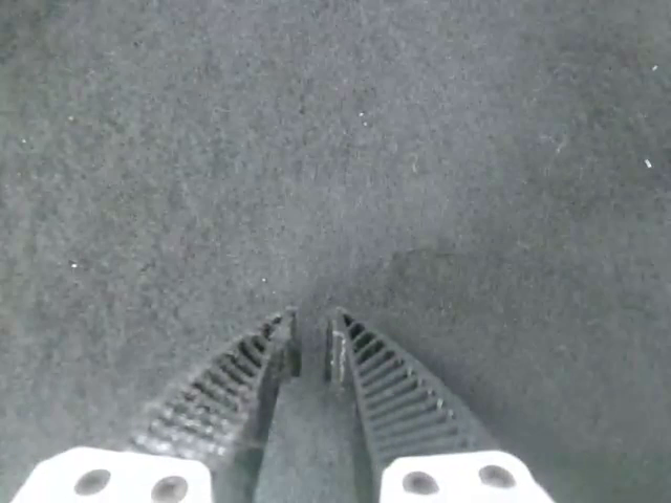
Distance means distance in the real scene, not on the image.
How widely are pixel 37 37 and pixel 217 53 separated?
0.190ft

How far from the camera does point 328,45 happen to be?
0.15 meters

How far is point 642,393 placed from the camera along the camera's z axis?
14.0cm

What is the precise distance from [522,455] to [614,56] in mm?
124

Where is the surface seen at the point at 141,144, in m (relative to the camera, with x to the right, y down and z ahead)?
(-0.058, -0.032, 0.148)

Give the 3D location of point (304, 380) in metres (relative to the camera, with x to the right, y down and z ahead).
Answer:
(-0.007, 0.038, 0.133)

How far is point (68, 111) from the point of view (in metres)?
0.15

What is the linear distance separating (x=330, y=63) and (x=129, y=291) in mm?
94

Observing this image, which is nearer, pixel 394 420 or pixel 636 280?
pixel 394 420

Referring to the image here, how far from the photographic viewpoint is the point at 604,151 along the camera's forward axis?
0.14 metres

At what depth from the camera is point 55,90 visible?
150mm

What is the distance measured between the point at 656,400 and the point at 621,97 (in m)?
0.09

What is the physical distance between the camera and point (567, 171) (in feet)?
0.48

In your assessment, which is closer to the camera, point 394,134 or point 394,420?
point 394,420

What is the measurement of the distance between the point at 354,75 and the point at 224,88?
4.1 cm

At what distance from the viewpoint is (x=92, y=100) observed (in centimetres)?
14.9

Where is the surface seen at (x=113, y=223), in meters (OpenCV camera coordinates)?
(-0.066, -0.007, 0.147)

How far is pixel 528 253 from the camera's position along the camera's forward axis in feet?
0.47

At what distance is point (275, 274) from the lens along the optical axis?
14.5 centimetres

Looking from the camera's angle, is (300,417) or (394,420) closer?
(394,420)

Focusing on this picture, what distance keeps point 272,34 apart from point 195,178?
0.168 ft
